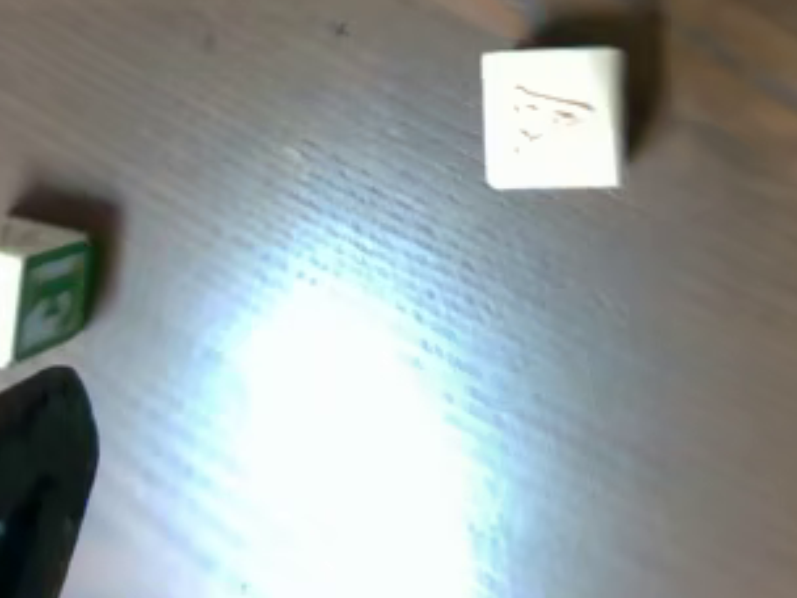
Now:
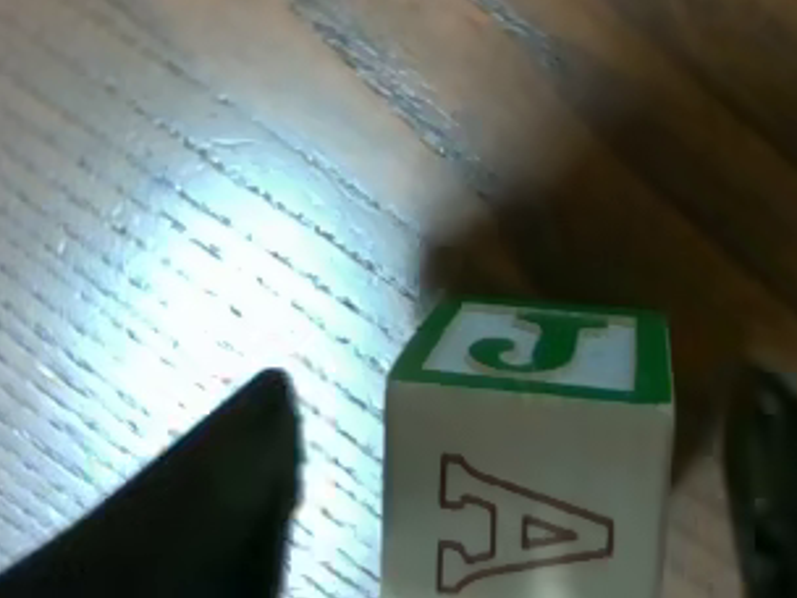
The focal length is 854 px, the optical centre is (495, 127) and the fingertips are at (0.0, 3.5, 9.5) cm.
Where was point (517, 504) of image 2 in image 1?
[549, 105]
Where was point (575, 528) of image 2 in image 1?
[575, 112]
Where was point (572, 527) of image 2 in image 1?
[574, 112]
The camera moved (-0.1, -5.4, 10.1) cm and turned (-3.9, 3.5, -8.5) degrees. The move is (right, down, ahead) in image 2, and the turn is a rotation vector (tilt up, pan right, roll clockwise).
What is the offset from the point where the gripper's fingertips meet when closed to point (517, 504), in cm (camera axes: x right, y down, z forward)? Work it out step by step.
Same point in image 1: (549, 105)
Lens distortion: small
Corrected for the turn = (549, 105) rotated by (3.9, -3.5, 8.5) degrees = (504, 51)
Parallax in y = 51 - 504 = -453 px
Pixels from centre = 51 - 127 = -76 px
Depth = (focal length × move down - pixels from centre × move ahead) / parallax = (854 × (-5.4) - (-76) × 10.1) / (-453) = (-4611.6 - (-767.6)) / (-453) = -3844 / (-453) = 8.5 cm
Right of the camera = (x - centre x) × depth / focal length = (517 - 495) × 8.5 / 854 = 0.2 cm
Down from the camera = (y - centre y) × depth / focal length = (504 - 127) × 8.5 / 854 = 3.8 cm
From the fingertips = (right, down, depth) - fingertips = (0.2, 3.8, 8.5) - (0.0, 3.5, 9.5) = (0.2, 0.3, -1.0) cm
If I closed now, would that point be between the fingertips? yes
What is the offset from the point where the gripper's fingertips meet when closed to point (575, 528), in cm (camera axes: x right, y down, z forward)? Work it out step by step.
Same point in image 1: (575, 112)
Lens distortion: small
Corrected for the turn = (575, 112) rotated by (3.9, -3.5, 8.5) degrees = (529, 62)
Parallax in y = 62 - 528 = -466 px
Pixels from centre = 62 - 127 = -65 px
Depth = (focal length × move down - pixels from centre × move ahead) / parallax = (854 × (-5.4) - (-65) × 10.1) / (-466) = (-4611.6 - (-656.5)) / (-466) = -3955.1 / (-466) = 8.5 cm
Right of the camera = (x - centre x) × depth / focal length = (575 - 495) × 8.5 / 854 = 0.8 cm
Down from the camera = (y - centre y) × depth / focal length = (528 - 127) × 8.5 / 854 = 4.0 cm
From the fingertips = (right, down, depth) - fingertips = (0.8, 4.0, 8.5) - (0.0, 3.5, 9.5) = (0.8, 0.5, -1.0) cm
If I closed now, would that point be between the fingertips? yes
